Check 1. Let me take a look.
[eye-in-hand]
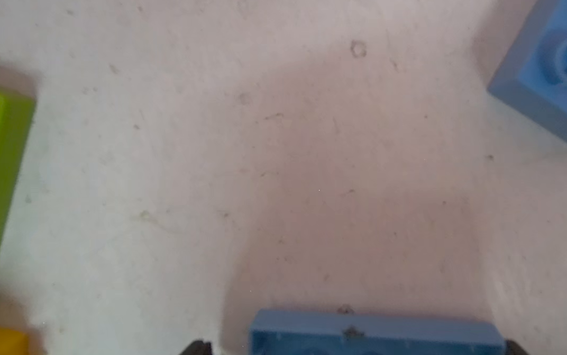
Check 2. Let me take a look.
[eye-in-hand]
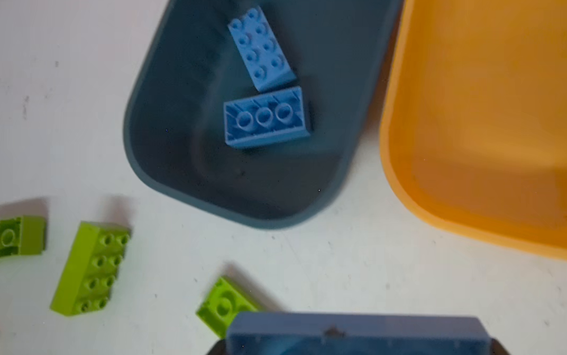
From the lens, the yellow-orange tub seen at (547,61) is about 22.9 centimeters away.
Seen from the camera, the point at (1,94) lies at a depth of 41.5 centimeters.
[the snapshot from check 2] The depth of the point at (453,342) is 8.0 centimeters.
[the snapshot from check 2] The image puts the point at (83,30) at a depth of 39.4 centimeters.
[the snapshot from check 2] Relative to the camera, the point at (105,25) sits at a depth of 38.6 centimeters.
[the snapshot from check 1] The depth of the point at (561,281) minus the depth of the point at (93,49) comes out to -2.3 centimeters.
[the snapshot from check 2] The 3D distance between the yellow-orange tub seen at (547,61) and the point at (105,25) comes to 40.5 centimeters.
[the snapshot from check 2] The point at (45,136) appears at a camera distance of 38.5 centimeters.
